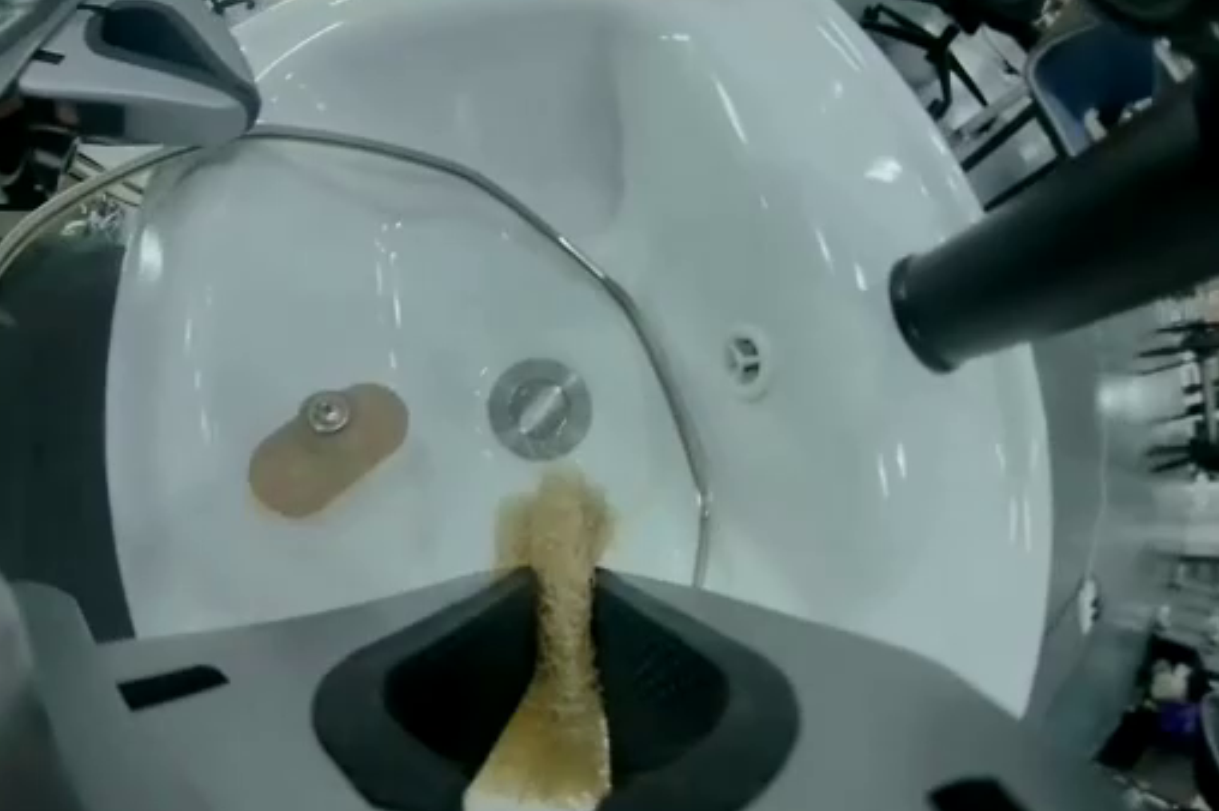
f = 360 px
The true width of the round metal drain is 6.0 cm.
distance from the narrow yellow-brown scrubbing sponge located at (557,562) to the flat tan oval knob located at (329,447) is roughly 9.1 cm
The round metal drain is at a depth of 20.8 cm.
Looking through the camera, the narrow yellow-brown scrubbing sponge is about 10.4 cm away.
